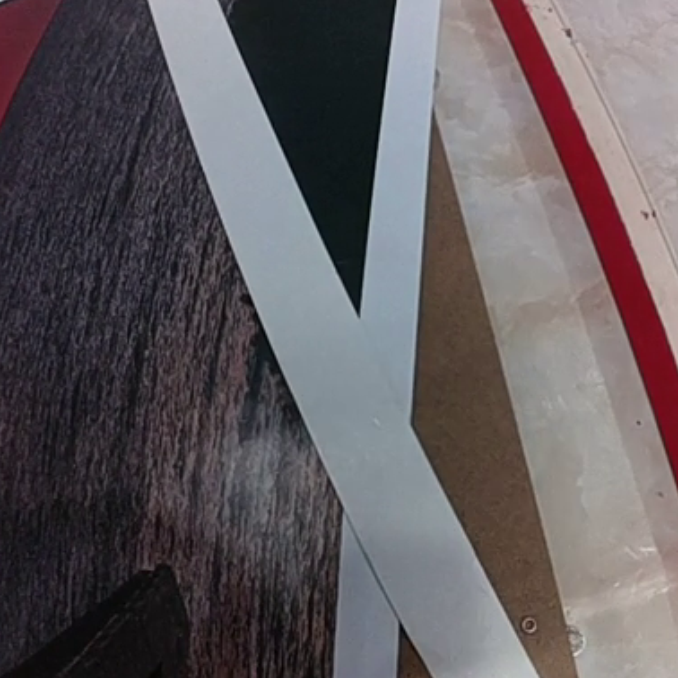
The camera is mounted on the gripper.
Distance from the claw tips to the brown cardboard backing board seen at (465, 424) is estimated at 78 millimetres.
